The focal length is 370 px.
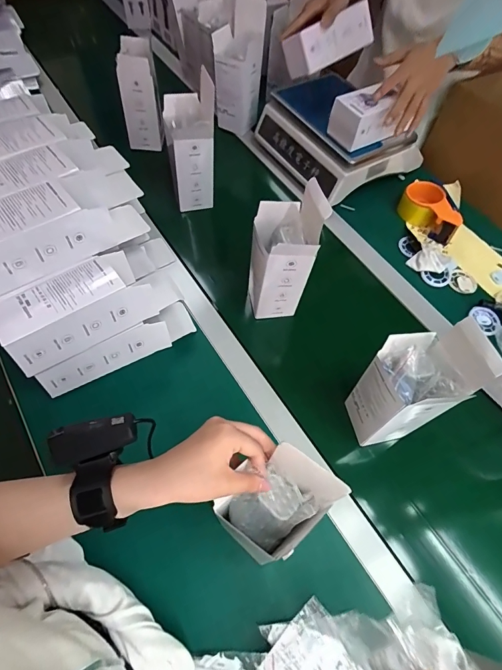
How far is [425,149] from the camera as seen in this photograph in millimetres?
849

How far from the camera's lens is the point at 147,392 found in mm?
599

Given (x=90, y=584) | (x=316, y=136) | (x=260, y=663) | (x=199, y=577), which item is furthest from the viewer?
(x=316, y=136)

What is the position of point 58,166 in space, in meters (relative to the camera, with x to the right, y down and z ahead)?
(-0.265, -0.231, 0.514)

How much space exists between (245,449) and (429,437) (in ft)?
1.789

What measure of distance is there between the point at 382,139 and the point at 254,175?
13.42 inches

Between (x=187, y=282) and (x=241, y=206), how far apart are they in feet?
1.496

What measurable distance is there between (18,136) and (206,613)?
71.6 centimetres

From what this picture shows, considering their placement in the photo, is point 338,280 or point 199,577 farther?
point 338,280

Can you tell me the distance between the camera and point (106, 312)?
1.677ft

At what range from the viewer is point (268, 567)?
1.695ft

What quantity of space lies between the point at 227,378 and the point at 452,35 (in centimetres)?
48.8

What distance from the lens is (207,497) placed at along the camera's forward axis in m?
0.323

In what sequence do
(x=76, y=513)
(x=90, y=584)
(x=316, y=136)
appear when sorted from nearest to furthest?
(x=76, y=513) → (x=90, y=584) → (x=316, y=136)

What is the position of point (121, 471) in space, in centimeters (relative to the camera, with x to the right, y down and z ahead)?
(-11.6, 12.1, 33.6)

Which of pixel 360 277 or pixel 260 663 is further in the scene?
pixel 360 277

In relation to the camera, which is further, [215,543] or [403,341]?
[215,543]

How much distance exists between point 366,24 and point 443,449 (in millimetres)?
837

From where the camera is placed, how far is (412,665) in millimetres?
246

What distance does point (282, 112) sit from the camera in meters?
0.808

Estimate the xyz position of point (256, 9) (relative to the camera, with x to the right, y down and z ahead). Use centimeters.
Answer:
(1.1, -64.7, 74.2)

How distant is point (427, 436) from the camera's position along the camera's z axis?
0.742m

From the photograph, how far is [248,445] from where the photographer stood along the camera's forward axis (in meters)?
0.344
